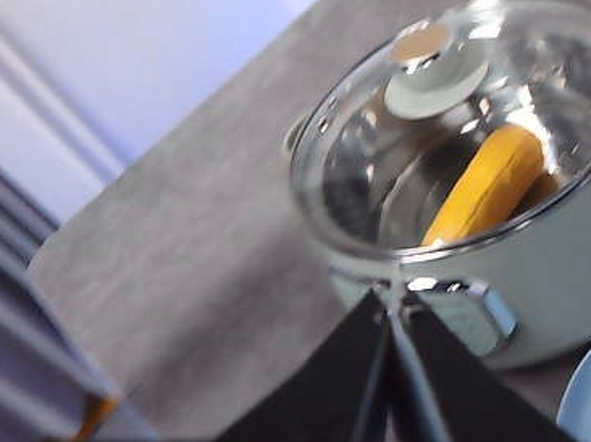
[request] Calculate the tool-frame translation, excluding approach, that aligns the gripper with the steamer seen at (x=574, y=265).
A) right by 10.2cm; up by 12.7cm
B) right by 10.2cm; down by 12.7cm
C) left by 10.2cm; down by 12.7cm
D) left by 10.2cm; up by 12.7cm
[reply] B)
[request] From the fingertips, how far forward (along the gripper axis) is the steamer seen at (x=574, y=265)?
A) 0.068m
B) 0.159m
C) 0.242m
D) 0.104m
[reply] C)
